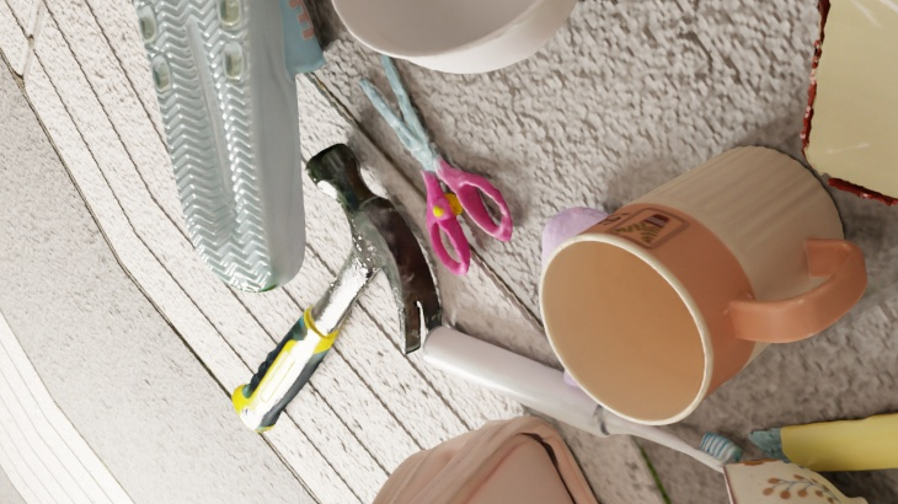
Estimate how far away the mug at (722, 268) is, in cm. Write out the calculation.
Edges: (554, 355), (837, 208)
Real size ≈ 12.8 cm
Apparent size = √((837 - 554)² + (355 - 208)²) = 319 px
Focal length ≈ 1130 px
Depth = focal length · real size / apparent size = 1130 · 12.8 / 319 = 45.3 cm
